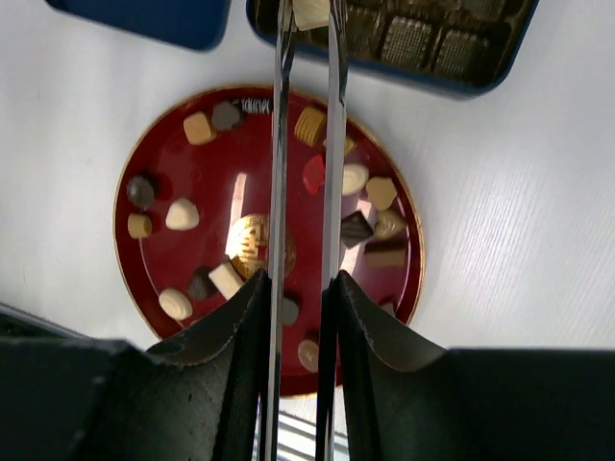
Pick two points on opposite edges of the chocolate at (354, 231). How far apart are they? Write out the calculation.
Physical size ≈ 2.5 cm
Endpoints: (346, 216), (360, 241)
Size in pixels = √((360 - 346)² + (241 - 216)²) = 29 px
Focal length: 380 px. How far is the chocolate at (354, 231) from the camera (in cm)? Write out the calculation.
Depth = focal length × physical size / size in pixels = 380 × 2.5 / 29 = 32.8 cm
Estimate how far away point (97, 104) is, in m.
0.373
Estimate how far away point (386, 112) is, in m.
0.310
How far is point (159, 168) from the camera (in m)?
0.370
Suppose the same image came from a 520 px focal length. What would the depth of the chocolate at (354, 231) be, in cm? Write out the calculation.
Depth = focal length × physical size / size in pixels = 520 × 2.5 / 29 = 44.8 cm
